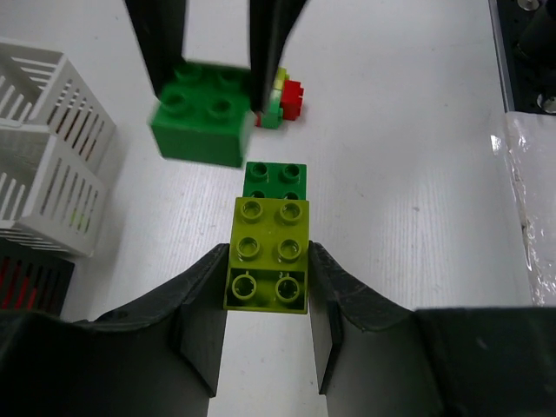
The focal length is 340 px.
> Where, right or left, would the white basket at 53,199 be in a left-right mirrored copy of the picture? Format: JSON
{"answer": "right"}
> Is the white basket at 53,199 most distant from the left or right edge of the photo? Format: JSON
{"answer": "right"}
